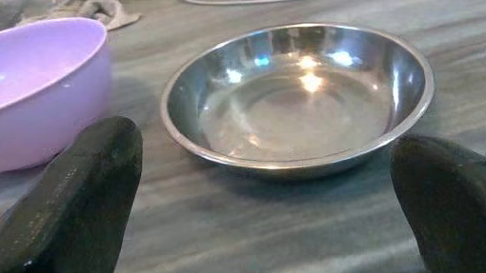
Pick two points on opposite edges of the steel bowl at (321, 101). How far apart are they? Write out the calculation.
Real size ~ 14.6 cm
Edges: (161, 101), (430, 101)
Size in the image = 430 - 161 = 269 px
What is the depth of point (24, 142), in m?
0.21
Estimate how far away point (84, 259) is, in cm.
6.7
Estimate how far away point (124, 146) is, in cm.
8.6
